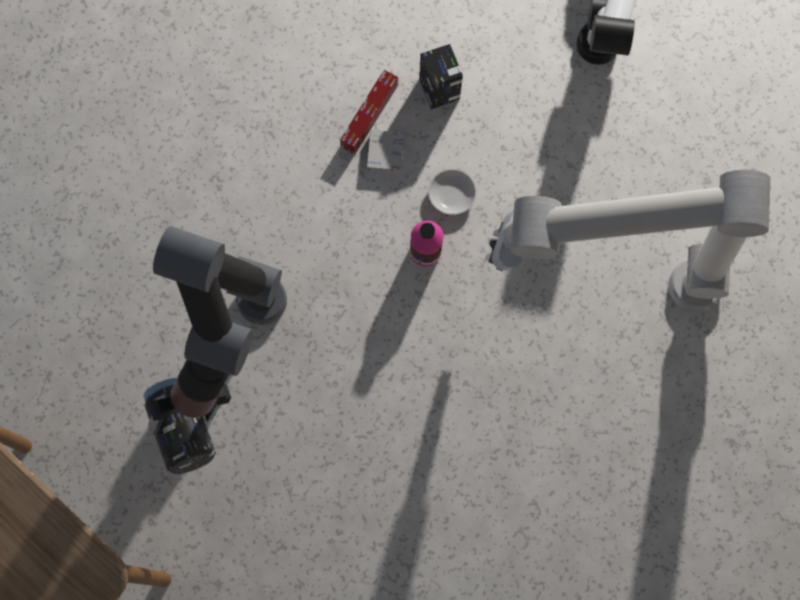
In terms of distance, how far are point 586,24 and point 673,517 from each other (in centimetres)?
102.6

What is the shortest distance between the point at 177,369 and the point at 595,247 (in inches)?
34.41

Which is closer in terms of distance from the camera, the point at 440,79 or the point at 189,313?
the point at 189,313

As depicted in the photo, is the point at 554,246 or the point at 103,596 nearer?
the point at 103,596

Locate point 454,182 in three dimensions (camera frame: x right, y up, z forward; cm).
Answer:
(11.2, 24.1, 264.8)

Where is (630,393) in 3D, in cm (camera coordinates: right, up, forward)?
(45.5, -18.5, 255.1)

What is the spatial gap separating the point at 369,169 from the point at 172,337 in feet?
1.72

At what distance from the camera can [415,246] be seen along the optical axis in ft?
8.23

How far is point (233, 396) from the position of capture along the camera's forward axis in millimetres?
2545

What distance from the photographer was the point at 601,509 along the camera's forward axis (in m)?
2.50

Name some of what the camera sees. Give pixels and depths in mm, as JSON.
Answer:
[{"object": "box", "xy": [369, 112], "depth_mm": 2639}, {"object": "bottle", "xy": [426, 243], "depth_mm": 2493}]

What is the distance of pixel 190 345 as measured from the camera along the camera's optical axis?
1940mm

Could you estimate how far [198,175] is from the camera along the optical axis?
2.65 meters

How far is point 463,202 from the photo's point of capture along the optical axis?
2.64 meters

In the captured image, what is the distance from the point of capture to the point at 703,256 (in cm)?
234.9

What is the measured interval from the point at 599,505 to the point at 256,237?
2.838ft

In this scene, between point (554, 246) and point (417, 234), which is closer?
point (554, 246)

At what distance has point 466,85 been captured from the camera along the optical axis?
2703 mm
